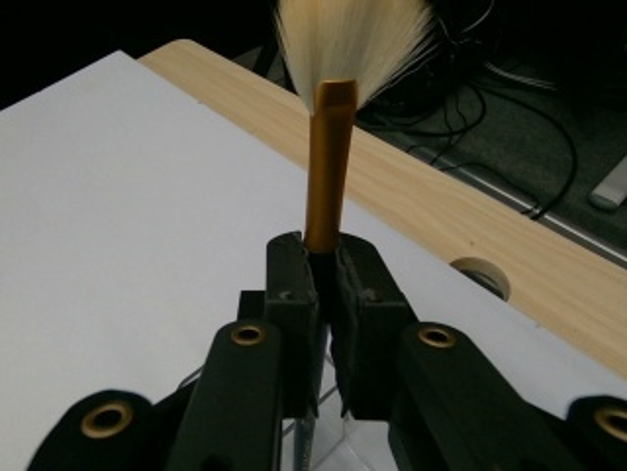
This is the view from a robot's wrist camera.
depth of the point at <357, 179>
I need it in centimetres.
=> about 42.3cm
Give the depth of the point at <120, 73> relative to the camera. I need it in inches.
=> about 21.1in
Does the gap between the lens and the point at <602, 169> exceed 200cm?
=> no
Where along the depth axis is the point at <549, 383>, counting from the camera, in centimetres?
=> about 27.4cm
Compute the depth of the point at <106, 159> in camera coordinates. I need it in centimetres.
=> about 43.2cm
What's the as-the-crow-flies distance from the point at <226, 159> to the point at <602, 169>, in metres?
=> about 1.339m
